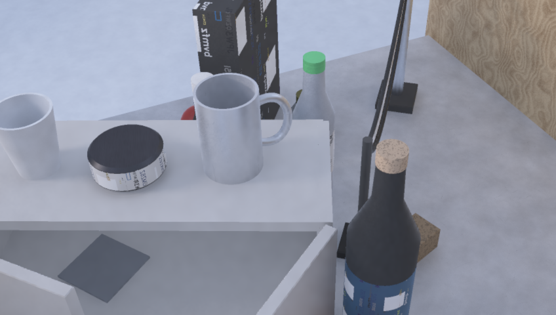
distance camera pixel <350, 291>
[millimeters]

704 mm

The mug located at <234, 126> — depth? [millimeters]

673 mm

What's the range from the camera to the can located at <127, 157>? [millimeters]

711 mm

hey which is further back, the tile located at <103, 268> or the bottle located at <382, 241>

The tile

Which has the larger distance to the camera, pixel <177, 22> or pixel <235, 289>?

Pixel <177, 22>

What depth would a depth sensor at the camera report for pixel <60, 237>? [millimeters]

920 mm

